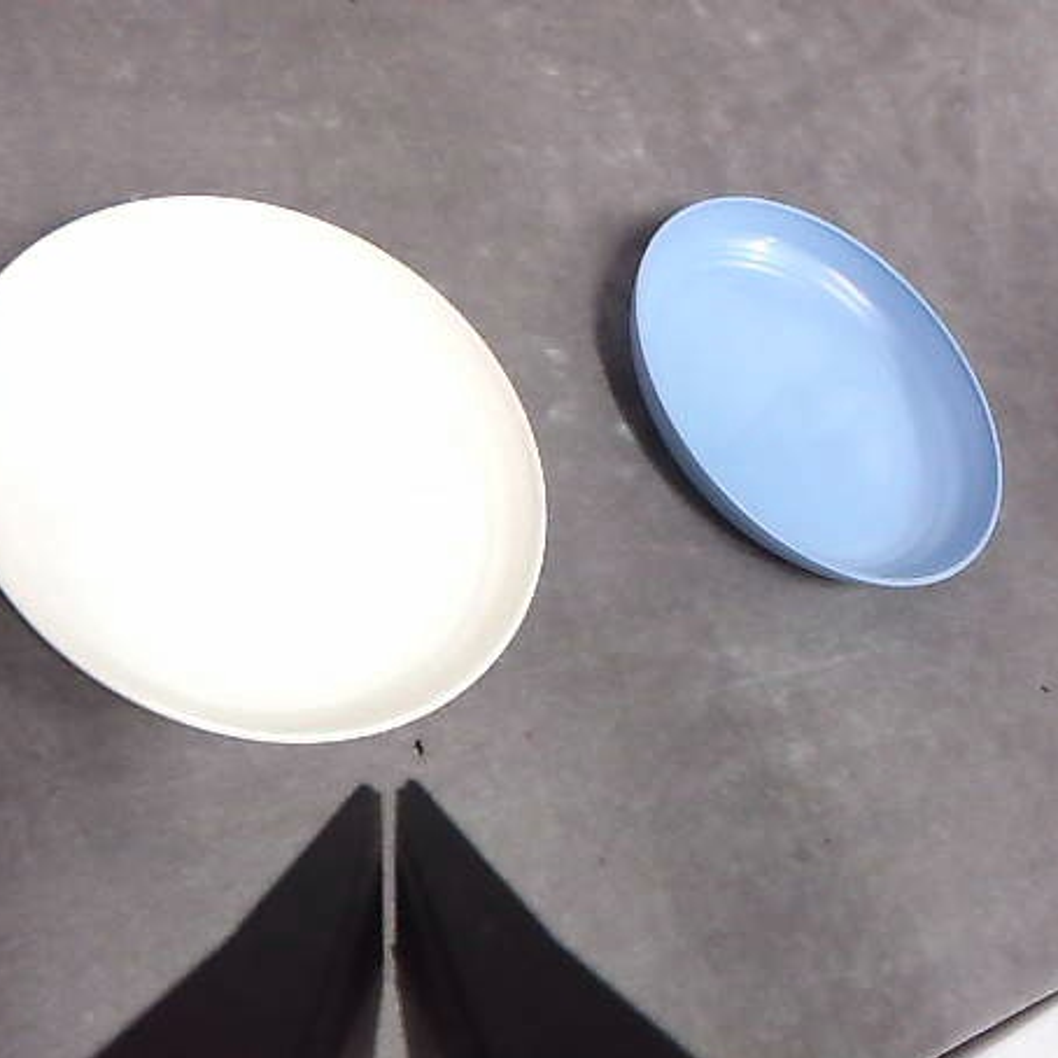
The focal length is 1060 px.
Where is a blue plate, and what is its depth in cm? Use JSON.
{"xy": [816, 385], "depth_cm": 51.5}
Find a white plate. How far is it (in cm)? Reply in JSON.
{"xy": [241, 464], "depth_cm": 37.6}
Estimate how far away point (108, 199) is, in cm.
40.2
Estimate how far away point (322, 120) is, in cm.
46.4
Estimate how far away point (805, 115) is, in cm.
62.3
